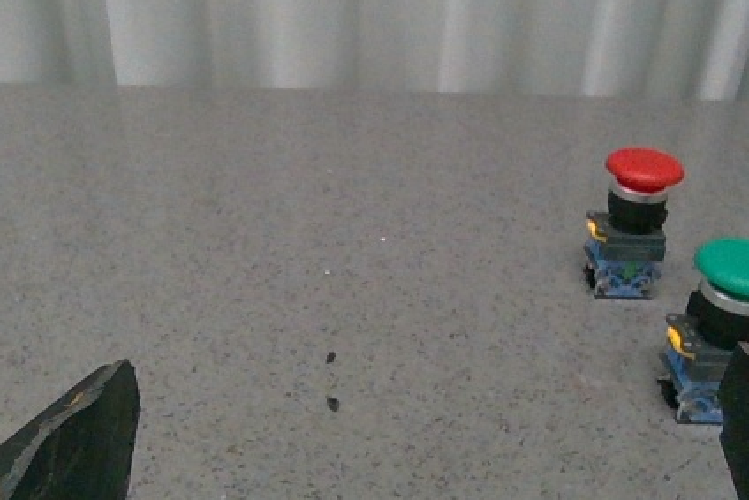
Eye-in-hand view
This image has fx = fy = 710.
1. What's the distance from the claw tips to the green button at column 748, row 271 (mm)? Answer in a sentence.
The distance separating the green button at column 748, row 271 from the fingertips is 223 mm.
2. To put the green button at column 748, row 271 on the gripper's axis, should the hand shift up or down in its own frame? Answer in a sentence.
In the tool frame, the vertical direction toward the green button at column 748, row 271 is down.
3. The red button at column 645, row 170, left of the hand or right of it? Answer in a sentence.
From the hand's current position, the red button at column 645, row 170 is to the right.
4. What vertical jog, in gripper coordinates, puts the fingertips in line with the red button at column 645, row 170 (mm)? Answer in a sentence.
The up/down move of the end effector in its own frame that lines it up with the red button at column 645, row 170 is 82 mm down.
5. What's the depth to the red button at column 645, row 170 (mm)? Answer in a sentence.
The red button at column 645, row 170 is at a depth of 355 mm.
